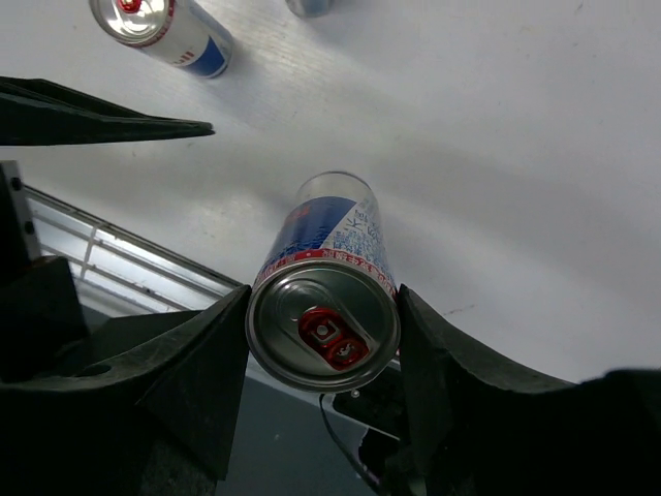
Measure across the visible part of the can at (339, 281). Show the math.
Physical size ≈ 4.5 cm
Edge pixels: (253, 291), (391, 275)
Size in pixels = √((391 − 253)² + (291 − 275)²) = 139 px
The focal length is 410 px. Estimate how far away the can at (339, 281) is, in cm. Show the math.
Distance from the camera = focal length × physical size / size in pixels = 410 × 4.5 / 139 = 13.3 cm
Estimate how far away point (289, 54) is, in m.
0.376
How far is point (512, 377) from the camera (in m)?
0.068
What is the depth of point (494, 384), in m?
0.061
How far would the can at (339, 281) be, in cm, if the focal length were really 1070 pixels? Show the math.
Distance from the camera = focal length × physical size / size in pixels = 1070 × 4.5 / 139 = 34.6 cm
